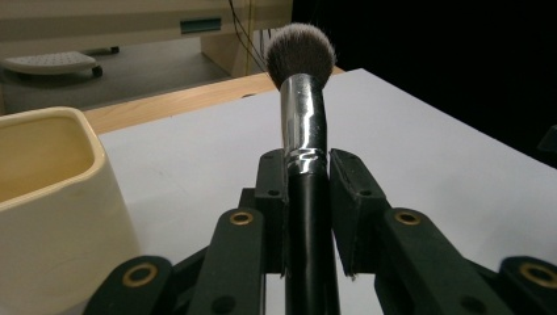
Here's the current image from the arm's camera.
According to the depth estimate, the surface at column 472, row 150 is 40.4 centimeters from the camera.
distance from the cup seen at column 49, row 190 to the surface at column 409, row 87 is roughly 132.7 centimeters
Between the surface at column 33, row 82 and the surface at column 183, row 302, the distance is 197.2 centimeters.
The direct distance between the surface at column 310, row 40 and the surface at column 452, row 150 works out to 36.5 centimeters.
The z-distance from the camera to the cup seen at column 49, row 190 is 13.6 centimeters.
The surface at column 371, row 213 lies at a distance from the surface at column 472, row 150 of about 42.0 centimeters.
